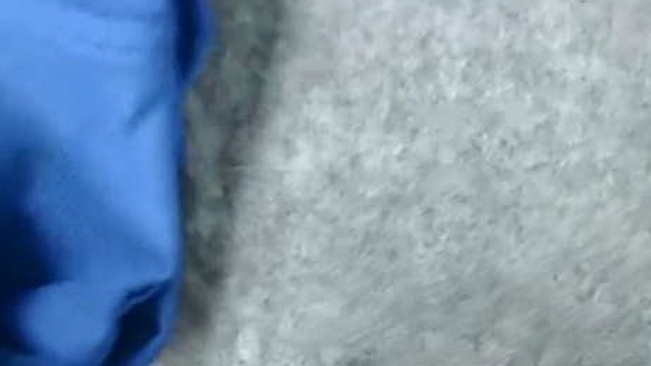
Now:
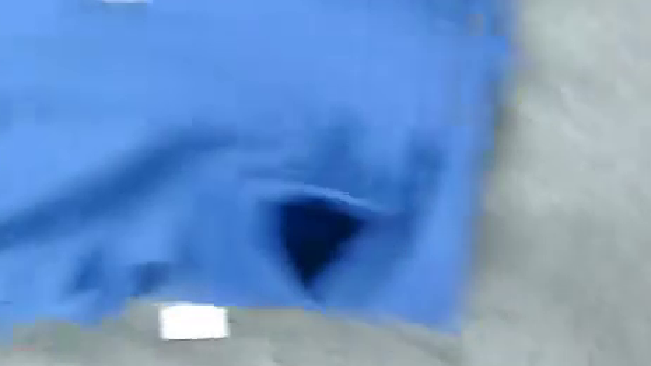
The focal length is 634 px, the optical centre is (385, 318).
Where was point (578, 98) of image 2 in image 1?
out of view
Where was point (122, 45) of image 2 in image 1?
out of view
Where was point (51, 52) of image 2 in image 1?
out of view
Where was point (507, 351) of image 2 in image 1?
out of view
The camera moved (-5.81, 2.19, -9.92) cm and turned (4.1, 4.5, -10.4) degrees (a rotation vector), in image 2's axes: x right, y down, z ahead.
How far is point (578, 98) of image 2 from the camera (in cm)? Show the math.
Match in image 1: out of view, so can't triangulate
Depth ≈ 21.2 cm
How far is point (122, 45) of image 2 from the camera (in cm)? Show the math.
Match in image 1: out of view, so can't triangulate
Depth ≈ 18.7 cm
